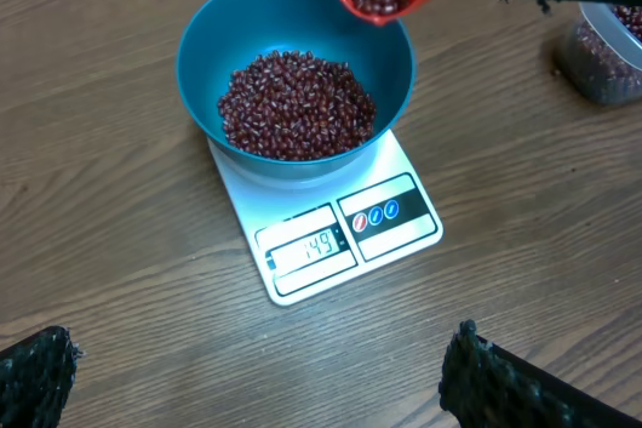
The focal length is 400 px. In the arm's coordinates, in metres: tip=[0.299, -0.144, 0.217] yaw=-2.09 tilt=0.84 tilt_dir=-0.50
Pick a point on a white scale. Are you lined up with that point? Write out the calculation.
White scale: at (334, 223)
Going straight down, the gripper lands at: (269, 363)
Offset right in the image ≈ 0.054 m
Offset up in the image ≈ 0.106 m
Image right, in the arm's axes = (cos(yaw), sin(yaw)) = (cos(-2.09), sin(-2.09)) = (-0.496, -0.868)
Image up, in the arm's axes = (-sin(yaw), cos(yaw)) = (0.868, -0.496)
Move = offset right × image right + offset up × image up = 0.054 × (-0.496, -0.868) + 0.106 × (0.868, -0.496) = (0.065, -0.099) m
Goal = tip + move = (0.299, -0.144) + (0.065, -0.099) = (0.364, -0.243) m
Length of the move = √(0.065² + (-0.099)²) = 0.118 m
Lined up (within 0.02 m)? 0.118 ≥ 0.02, so no
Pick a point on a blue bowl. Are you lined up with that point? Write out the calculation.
Blue bowl: at (248, 23)
Going straight down, the gripper lands at: (269, 363)
Offset right in the image ≈ -0.016 m
Offset up in the image ≈ 0.262 m
Image right, in the arm's axes = (cos(yaw), sin(yaw)) = (cos(-2.09), sin(-2.09)) = (-0.496, -0.868)
Image up, in the arm's axes = (-sin(yaw), cos(yaw)) = (0.868, -0.496)
Move = offset right × image right + offset up × image up = -0.016 × (-0.496, -0.868) + 0.262 × (0.868, -0.496) = (0.235, -0.116) m
Goal = tip + move = (0.299, -0.144) + (0.235, -0.116) = (0.534, -0.260) m
Length of the move = √(0.235² + (-0.116)²) = 0.262 m
Lined up (within 0.02 m)? 0.262 ≥ 0.02, so no
